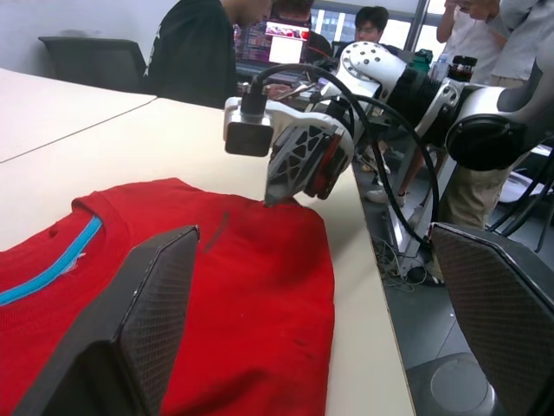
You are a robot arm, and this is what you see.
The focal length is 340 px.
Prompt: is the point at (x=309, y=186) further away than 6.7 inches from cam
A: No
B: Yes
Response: B

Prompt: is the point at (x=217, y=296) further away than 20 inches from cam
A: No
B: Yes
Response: A

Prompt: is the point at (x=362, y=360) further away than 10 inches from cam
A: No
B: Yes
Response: A

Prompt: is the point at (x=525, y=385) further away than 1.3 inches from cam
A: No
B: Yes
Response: B

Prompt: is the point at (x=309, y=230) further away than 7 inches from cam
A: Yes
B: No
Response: A

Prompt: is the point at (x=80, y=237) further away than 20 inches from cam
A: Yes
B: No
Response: B

